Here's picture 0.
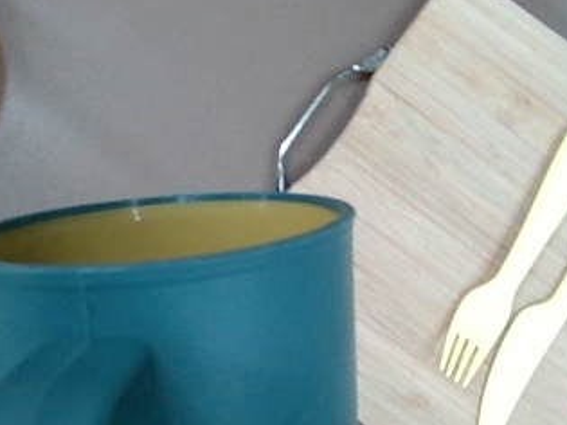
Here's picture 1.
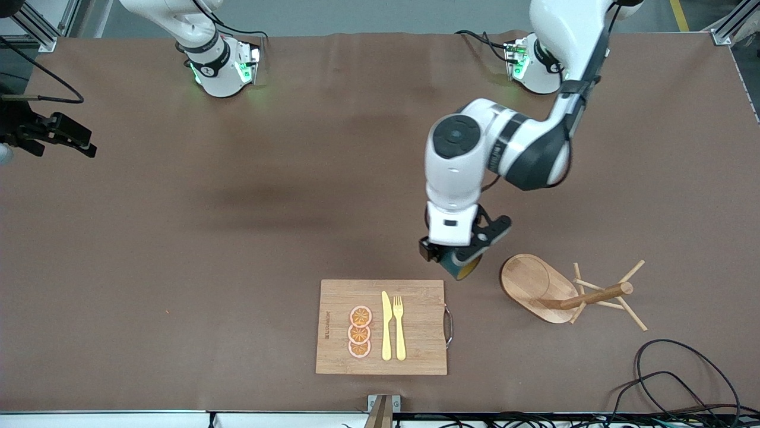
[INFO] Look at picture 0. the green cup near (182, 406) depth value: 4.3 inches.
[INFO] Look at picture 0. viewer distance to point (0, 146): 15.1 inches.
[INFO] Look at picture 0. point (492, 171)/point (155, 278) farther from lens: Point (492, 171).
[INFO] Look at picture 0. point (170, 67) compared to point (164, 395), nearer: Point (164, 395).
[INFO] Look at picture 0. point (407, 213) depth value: 15.1 inches.
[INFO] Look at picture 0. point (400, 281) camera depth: 15.0 inches.
